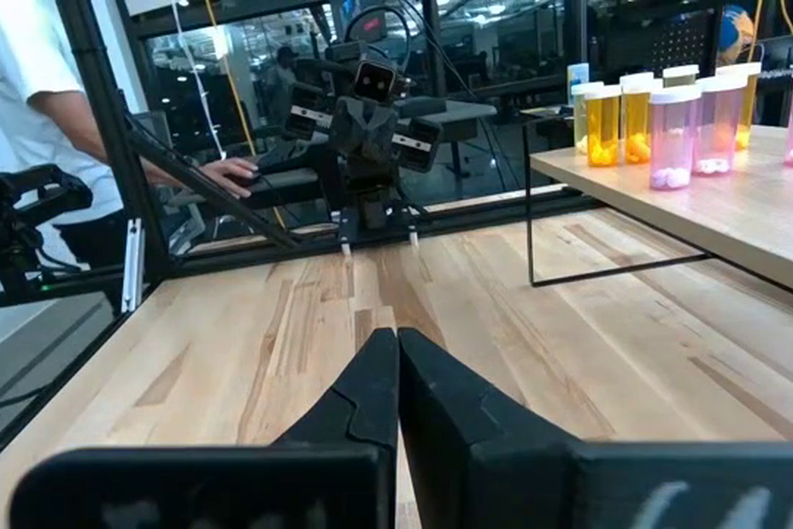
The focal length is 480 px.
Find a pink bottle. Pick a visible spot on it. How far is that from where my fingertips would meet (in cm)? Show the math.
Where the fingertips would meet: at (403, 346), depth ≈ 10.9 cm
Pink bottle: at (674, 102), depth ≈ 29.9 cm
Forward = object depth - fingertip depth = 29.9 - 10.9 = 19.0 cm
Right of the fingertips ≈ 19.0 cm
Down from the fingertips ≈ -12.1 cm
Distance = √(forward² + right² + down²) = √(19.0² + 19.0² + (-12.1)²) = 29.5 cm
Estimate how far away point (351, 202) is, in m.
0.813
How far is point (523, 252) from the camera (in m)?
0.635
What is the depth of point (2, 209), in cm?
73.2
